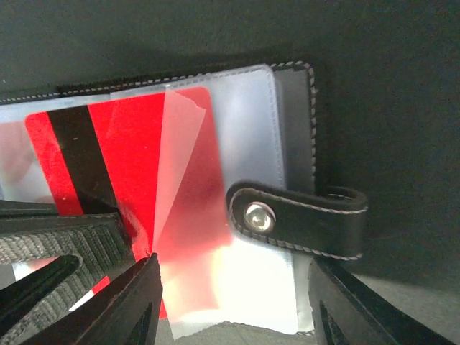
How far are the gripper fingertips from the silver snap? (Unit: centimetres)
approx. 2.3 cm

